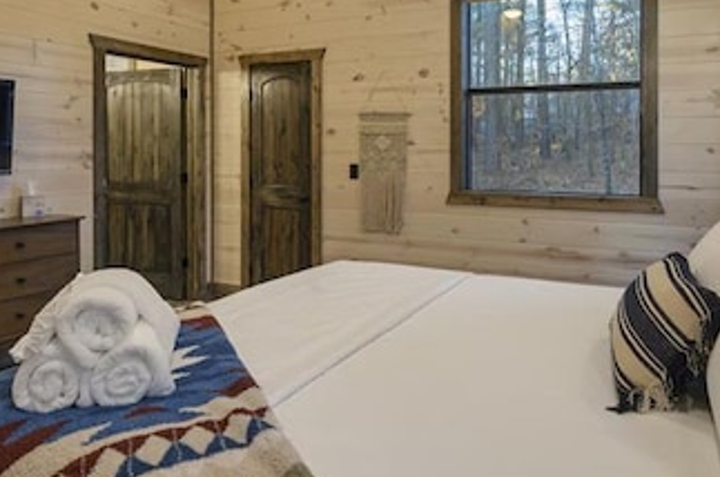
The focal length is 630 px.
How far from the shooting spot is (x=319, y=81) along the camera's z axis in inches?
183

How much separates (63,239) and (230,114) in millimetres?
1887

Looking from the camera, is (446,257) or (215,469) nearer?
(215,469)

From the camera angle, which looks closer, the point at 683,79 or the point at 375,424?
the point at 375,424

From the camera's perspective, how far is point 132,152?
17.9 feet

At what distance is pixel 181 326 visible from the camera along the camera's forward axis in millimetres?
1912

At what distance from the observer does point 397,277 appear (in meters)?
2.70

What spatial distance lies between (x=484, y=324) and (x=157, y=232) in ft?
12.9

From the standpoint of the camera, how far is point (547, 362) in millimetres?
1726

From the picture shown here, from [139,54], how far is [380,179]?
1.94 m

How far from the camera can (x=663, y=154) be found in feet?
12.0

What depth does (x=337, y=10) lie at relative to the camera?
4535mm

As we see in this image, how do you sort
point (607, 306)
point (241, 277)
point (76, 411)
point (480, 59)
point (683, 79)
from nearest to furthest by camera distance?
point (76, 411) < point (607, 306) < point (683, 79) < point (480, 59) < point (241, 277)

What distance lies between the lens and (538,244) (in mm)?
4088

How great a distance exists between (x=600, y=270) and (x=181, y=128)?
3375 mm

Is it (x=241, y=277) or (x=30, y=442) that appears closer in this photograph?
(x=30, y=442)

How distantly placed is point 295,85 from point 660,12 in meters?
2.63

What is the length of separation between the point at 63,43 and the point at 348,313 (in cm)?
295

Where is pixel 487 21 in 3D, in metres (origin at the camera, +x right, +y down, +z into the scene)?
(0.88, -1.49, 4.14)

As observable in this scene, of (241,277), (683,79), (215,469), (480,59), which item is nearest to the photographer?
(215,469)

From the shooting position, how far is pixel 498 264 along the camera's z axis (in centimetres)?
424

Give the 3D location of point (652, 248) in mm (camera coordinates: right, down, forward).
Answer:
(1771, 48, 3780)

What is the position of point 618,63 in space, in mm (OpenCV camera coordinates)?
(1617, -1095, 3768)
